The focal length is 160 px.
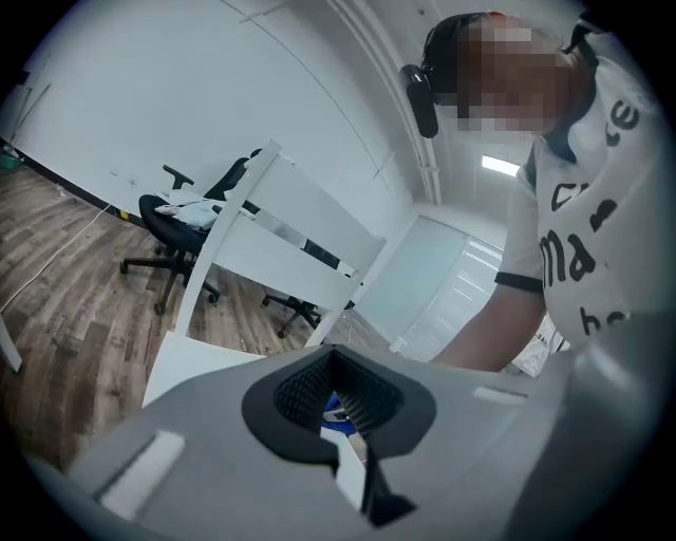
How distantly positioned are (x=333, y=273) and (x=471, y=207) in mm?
3348

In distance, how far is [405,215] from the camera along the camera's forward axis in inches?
117.97

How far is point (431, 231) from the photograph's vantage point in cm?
262.6

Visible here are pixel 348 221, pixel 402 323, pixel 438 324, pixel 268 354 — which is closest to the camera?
pixel 348 221

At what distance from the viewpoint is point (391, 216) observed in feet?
8.994

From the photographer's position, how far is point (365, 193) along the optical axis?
217.9 centimetres

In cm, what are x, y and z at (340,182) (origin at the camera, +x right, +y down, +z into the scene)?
(11.0, -107.5, 186.5)

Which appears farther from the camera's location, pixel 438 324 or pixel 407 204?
pixel 407 204

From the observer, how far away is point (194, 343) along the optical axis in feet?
0.838

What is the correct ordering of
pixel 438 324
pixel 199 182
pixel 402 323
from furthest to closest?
pixel 402 323 > pixel 438 324 > pixel 199 182

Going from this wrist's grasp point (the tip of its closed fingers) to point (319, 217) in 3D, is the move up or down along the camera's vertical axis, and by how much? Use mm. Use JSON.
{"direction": "up", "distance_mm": 155}

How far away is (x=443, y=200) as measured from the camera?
8.630ft

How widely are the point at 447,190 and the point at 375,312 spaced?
283.0 centimetres

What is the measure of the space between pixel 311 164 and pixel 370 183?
3.239 ft

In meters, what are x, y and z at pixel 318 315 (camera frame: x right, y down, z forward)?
(-0.149, 0.531, 1.704)

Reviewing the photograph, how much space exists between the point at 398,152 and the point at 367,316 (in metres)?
2.929

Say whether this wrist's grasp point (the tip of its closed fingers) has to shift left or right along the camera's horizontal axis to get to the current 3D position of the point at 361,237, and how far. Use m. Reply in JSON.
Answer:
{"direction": "right", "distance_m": 0.064}

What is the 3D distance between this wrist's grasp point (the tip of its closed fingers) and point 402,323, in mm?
2744

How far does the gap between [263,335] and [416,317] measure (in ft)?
7.527

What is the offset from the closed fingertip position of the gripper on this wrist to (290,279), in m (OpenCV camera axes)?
(-0.095, -0.027, 0.222)

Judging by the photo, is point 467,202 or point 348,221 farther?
point 467,202

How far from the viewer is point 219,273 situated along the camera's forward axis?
4.223 ft

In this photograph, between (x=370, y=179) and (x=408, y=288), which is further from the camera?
(x=408, y=288)

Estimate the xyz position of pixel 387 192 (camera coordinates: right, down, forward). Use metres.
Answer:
(0.915, -1.239, 2.421)

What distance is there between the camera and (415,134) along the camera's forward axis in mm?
1636

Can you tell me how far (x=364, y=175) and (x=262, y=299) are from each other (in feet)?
6.690

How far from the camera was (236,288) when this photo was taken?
1269 millimetres
